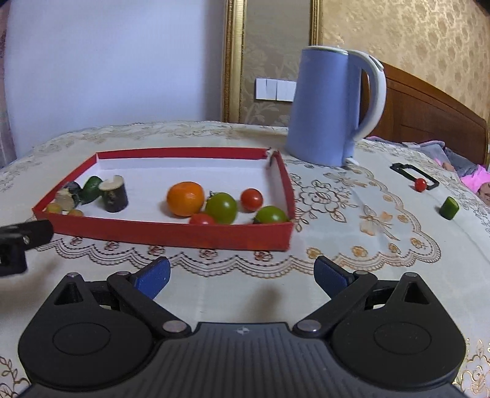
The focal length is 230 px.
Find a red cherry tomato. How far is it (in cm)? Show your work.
Position in the image: (250, 198)
Opposite edges: (241, 204), (261, 194)
Apparent size = sqrt((261 - 241)**2 + (204 - 194)**2) = 22 px
Real size ~ 2.5 cm
Distance = focal length * real size / apparent size = 230 * 2.5 / 22 = 26.1 cm
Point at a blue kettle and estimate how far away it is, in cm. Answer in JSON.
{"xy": [325, 130], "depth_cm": 38.3}
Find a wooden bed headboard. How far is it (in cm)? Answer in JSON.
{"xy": [419, 112], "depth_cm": 92.9}
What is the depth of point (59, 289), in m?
0.07
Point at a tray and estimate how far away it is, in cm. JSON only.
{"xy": [232, 170], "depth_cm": 35.6}
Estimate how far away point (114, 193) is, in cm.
24.0
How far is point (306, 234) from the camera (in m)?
0.24
